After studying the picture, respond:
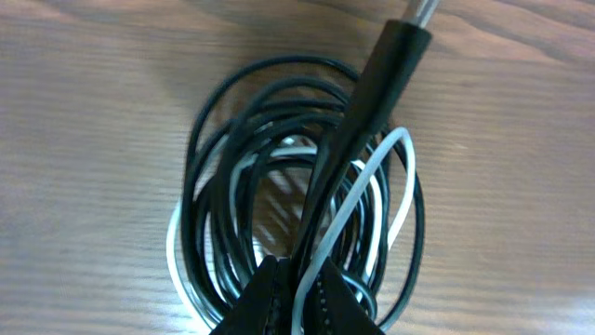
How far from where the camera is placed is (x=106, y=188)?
0.537 feet

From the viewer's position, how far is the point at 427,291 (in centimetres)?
19.4

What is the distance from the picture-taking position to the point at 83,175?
0.161 meters

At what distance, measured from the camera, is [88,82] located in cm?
15.5

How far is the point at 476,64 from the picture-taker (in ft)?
0.568

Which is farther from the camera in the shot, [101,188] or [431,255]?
[431,255]

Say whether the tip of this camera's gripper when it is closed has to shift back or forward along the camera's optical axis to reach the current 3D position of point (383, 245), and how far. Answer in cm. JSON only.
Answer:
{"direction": "forward", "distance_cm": 6.3}

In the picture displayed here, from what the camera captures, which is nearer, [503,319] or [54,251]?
[54,251]

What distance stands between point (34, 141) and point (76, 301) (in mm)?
93

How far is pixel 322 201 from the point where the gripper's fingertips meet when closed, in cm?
2.5

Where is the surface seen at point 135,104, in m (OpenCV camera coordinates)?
(-0.087, -0.033, 0.158)

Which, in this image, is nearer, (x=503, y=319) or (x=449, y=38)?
(x=449, y=38)

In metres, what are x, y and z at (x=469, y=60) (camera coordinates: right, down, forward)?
(0.097, -0.062, 0.172)

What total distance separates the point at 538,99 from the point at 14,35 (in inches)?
11.35

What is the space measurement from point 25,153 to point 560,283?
33.5cm

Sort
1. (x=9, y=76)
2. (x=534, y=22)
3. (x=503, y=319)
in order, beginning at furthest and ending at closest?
(x=503, y=319) > (x=534, y=22) > (x=9, y=76)

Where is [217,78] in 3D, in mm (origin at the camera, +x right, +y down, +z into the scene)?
(-44, -48, 161)

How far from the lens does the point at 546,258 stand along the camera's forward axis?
0.651 ft

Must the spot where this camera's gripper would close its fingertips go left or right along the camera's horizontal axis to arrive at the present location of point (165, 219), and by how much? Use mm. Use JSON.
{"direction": "left", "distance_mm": 75}

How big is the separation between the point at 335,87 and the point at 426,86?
0.180 ft

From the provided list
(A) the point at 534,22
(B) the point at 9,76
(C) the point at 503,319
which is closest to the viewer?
(B) the point at 9,76

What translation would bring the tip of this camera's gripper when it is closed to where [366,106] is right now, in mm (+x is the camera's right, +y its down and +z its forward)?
(22, -53, -3)

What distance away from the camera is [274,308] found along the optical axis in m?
0.071

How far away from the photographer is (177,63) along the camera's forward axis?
157mm

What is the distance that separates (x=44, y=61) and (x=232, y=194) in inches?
4.61

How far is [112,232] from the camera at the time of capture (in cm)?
16.8
